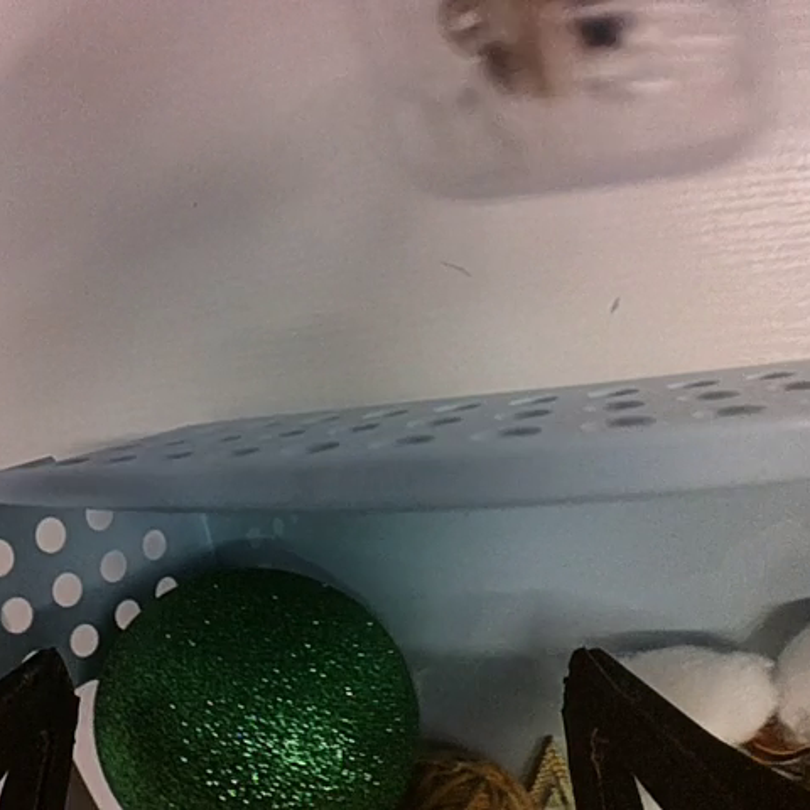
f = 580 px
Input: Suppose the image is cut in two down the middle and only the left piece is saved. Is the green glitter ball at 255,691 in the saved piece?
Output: yes
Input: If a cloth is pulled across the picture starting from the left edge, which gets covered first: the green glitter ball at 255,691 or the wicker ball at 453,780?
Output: the green glitter ball
